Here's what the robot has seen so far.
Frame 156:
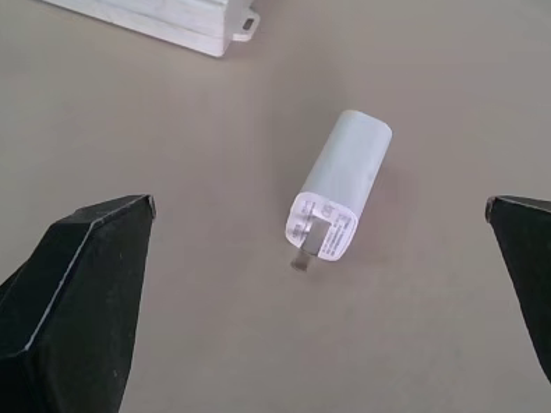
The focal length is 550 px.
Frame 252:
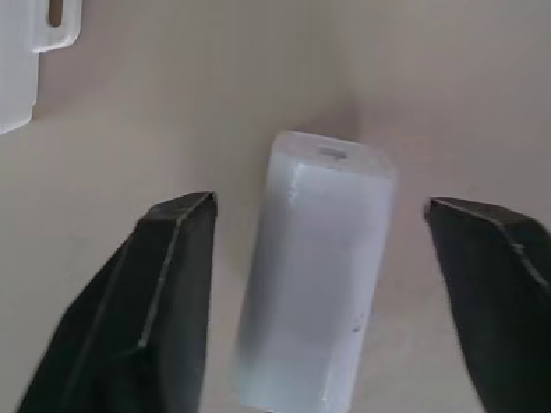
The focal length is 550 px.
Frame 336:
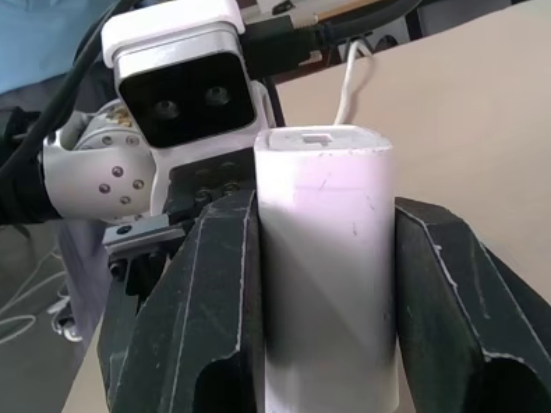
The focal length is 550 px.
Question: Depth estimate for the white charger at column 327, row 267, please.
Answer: 8.3 cm.

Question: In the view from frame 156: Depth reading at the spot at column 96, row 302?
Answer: 7.4 cm.

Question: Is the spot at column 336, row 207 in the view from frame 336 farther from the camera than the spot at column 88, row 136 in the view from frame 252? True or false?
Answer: False.

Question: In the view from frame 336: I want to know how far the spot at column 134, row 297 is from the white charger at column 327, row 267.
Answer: 10.5 cm.

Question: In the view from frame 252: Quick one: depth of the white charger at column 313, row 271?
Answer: 10.4 cm.

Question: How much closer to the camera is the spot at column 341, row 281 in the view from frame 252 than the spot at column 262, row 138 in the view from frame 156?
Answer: 15.3 cm.

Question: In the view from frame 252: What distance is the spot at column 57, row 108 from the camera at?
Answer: 13.4 cm.

